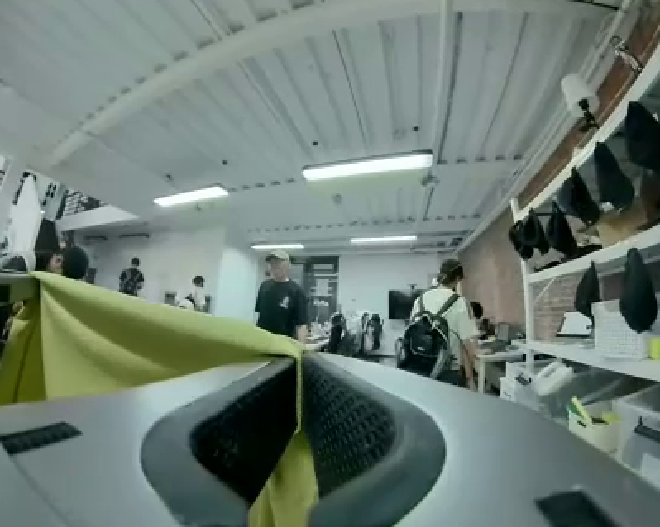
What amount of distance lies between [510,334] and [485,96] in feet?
7.89

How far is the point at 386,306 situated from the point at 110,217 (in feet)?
20.20

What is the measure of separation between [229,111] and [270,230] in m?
3.19

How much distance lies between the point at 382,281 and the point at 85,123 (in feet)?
17.68

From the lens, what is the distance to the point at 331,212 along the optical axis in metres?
4.22

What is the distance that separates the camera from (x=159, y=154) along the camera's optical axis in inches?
96.34

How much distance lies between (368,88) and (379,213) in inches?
106.81

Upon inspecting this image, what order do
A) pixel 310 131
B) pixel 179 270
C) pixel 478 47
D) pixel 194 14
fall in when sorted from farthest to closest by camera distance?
pixel 179 270 > pixel 310 131 > pixel 478 47 > pixel 194 14

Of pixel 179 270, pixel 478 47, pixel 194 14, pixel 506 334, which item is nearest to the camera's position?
pixel 194 14

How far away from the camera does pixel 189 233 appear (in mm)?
4587

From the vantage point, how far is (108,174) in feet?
8.96

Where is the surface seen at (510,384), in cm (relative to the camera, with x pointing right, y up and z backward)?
(153.4, -105.1, -184.0)

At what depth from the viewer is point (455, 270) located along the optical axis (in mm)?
1773

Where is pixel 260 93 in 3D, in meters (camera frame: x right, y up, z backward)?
(-0.536, 1.346, -1.662)

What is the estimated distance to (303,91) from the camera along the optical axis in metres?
1.71

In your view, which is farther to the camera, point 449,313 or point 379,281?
point 379,281

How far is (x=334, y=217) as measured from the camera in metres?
4.46

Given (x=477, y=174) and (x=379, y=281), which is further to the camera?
(x=379, y=281)

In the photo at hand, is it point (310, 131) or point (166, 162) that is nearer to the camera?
point (310, 131)

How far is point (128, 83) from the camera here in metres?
1.38

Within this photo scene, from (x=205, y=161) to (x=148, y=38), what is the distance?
164.9 cm

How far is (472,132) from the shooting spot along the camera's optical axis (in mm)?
2104

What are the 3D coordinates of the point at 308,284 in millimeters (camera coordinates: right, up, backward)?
(-446, -455, -5239)
